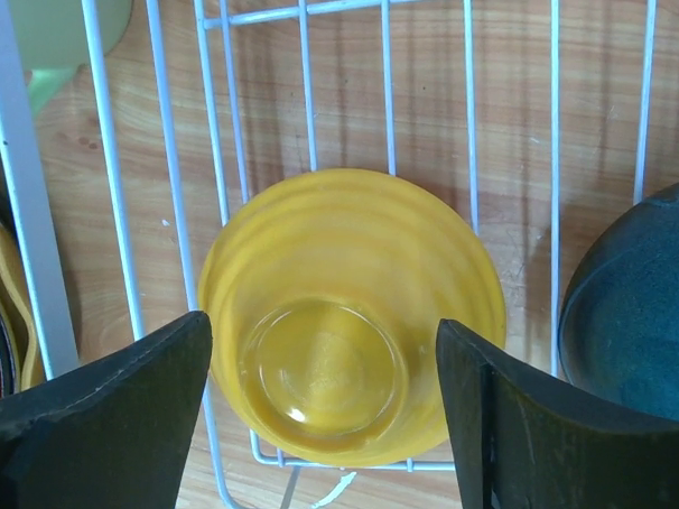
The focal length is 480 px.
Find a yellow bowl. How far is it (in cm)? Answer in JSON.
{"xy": [346, 258], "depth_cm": 15.0}
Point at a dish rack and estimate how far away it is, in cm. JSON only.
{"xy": [26, 195], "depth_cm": 11.4}
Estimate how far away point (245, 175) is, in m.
0.222
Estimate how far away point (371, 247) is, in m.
0.152
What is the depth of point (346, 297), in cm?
14.5
